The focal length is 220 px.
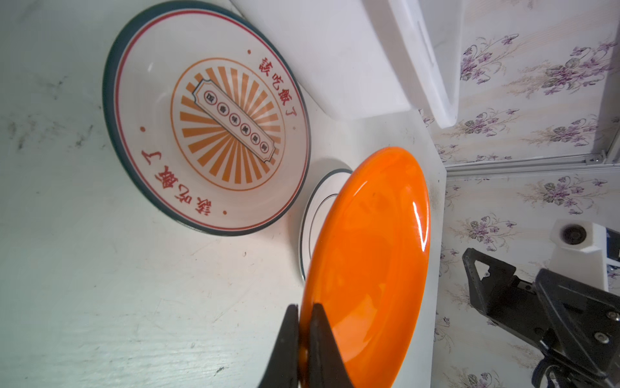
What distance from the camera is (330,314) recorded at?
0.12m

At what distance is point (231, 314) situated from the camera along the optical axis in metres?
0.20

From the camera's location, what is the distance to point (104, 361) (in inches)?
5.46

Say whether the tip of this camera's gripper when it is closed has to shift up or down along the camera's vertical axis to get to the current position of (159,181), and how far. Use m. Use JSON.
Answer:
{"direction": "up", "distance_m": 0.057}

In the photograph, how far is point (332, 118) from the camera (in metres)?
0.31

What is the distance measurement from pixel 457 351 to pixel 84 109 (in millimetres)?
976

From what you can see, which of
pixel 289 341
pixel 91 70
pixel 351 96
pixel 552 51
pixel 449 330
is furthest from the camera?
pixel 449 330

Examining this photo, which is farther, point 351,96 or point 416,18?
point 351,96

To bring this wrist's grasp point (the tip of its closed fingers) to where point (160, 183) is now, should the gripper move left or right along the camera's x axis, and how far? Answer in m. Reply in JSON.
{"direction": "left", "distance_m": 0.100}

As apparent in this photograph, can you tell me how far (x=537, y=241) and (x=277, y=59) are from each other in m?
0.89

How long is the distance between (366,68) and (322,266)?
19.1 cm

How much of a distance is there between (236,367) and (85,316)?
5.06 inches

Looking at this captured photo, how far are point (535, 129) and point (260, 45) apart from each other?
0.81 meters

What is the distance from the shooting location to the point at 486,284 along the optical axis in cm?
26.2

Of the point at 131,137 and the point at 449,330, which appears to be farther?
the point at 449,330

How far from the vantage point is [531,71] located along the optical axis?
0.49 metres

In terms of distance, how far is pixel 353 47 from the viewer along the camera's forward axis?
191 millimetres

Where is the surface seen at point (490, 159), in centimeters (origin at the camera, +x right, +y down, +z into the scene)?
(65.4, -10.5, 76.7)

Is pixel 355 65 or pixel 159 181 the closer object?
pixel 159 181

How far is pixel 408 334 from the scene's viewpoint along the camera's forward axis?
16.1 centimetres

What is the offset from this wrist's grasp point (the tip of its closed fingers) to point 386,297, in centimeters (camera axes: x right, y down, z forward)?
(5.9, 2.1, 6.3)

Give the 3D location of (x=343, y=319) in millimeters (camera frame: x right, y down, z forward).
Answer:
(22, 70, 127)

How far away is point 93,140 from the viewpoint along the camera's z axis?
134 millimetres

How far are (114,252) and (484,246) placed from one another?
0.95 meters

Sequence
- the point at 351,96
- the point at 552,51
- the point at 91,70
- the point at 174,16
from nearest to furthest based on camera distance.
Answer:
1. the point at 91,70
2. the point at 174,16
3. the point at 351,96
4. the point at 552,51

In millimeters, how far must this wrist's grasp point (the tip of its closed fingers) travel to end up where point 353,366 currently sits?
74

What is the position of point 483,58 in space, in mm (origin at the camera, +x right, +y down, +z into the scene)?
(403, -282, 491)
